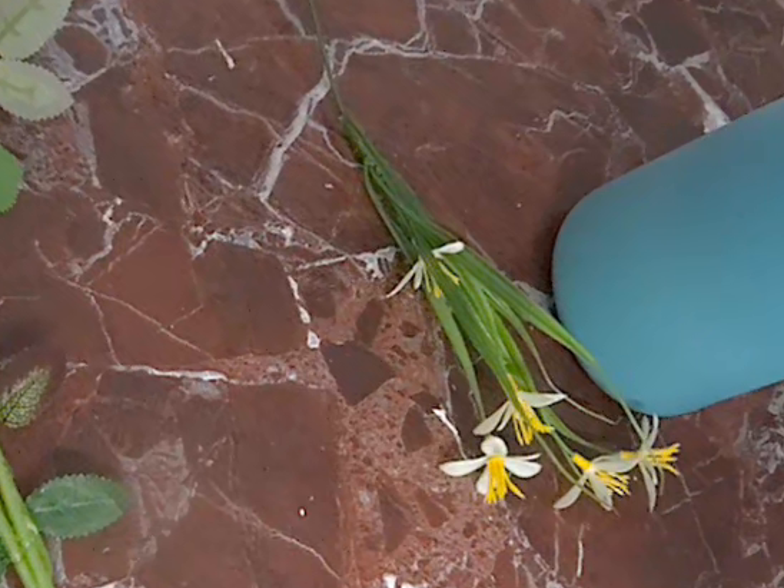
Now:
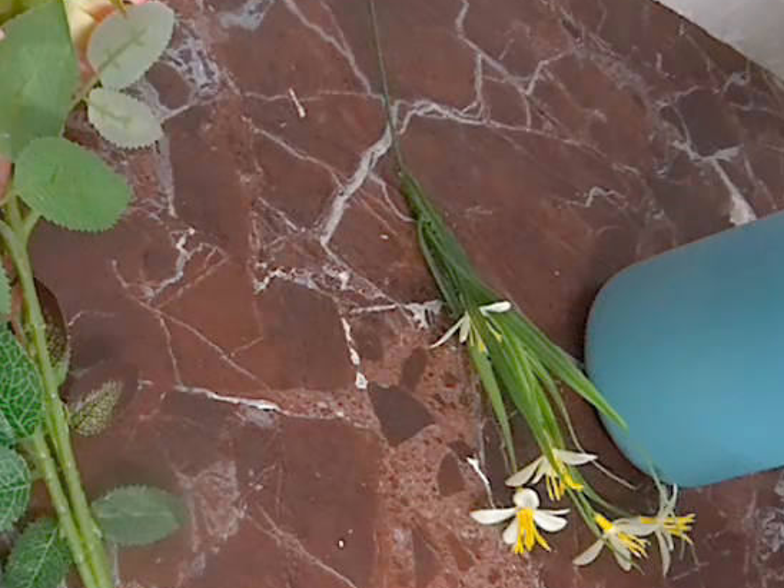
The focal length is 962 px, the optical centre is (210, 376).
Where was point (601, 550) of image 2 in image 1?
[581, 491]
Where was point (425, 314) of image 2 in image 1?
[378, 262]
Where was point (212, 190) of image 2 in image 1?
[138, 156]
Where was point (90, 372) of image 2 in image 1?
[15, 361]
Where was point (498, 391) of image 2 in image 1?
[459, 336]
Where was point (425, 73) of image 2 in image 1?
[362, 8]
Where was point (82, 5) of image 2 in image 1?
out of view
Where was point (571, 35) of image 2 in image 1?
out of view
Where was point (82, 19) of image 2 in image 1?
out of view
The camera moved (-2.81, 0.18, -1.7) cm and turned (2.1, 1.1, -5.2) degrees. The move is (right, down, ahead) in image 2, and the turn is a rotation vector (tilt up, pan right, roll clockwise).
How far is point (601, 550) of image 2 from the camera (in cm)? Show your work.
In image 1: (581, 491)
Lens distortion: small, but non-square pixels can throw off triangulation
Depth ≈ 40.9 cm
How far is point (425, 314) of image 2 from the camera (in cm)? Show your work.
In image 1: (378, 262)
Lens distortion: small
With the camera's turn undone = (378, 262) rotated by (-2.1, -1.1, 5.2) degrees = (366, 313)
Parallax in x = 366 − 425 = -59 px
Pixels from centre = 366 − 210 = 156 px
Depth = (focal length × move right − pixels from centre × move ahead) ÷ parallax = (962 × (-2.81) − 156 × (-1.7)) ÷ (-59) = (-2703.22 − (-265.2)) ÷ (-59) = -2438.02 ÷ (-59) = 41.3 cm
